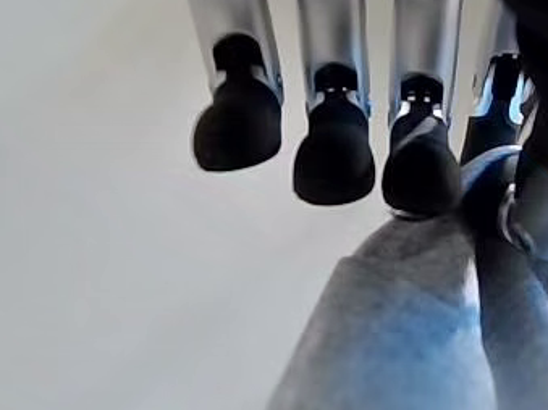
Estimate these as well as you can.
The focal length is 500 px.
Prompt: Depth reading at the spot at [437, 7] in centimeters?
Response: 11.9 cm

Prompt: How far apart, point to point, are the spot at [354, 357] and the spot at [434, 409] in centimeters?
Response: 1.6 cm

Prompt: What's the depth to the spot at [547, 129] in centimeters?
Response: 7.2 cm

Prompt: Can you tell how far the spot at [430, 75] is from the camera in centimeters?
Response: 13.2 cm

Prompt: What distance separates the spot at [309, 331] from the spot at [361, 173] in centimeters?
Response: 4.3 cm

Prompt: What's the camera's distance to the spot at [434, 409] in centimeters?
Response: 8.3 cm

